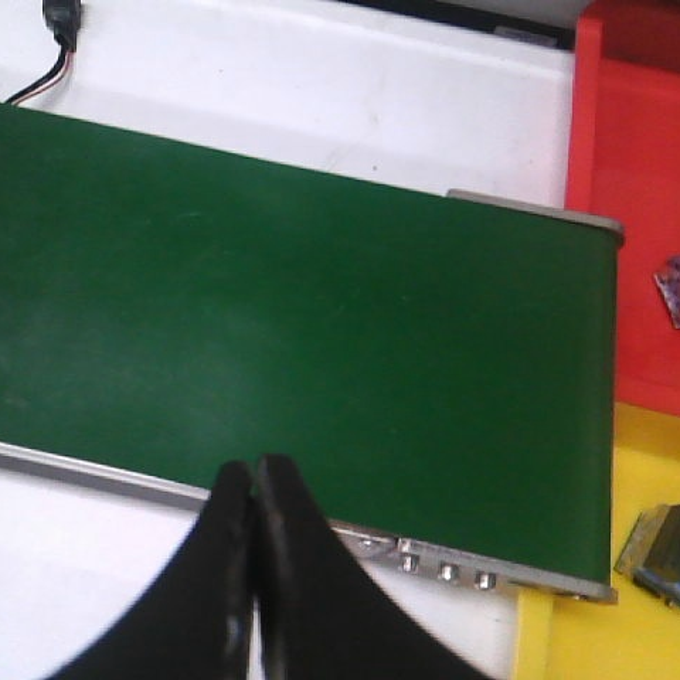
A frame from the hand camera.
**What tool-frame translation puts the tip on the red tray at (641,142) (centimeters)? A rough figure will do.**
right by 22 / up by 3 / forward by 32

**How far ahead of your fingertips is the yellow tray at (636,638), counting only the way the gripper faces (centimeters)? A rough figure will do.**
14

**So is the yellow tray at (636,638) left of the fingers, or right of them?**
right

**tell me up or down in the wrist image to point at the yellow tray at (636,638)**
down

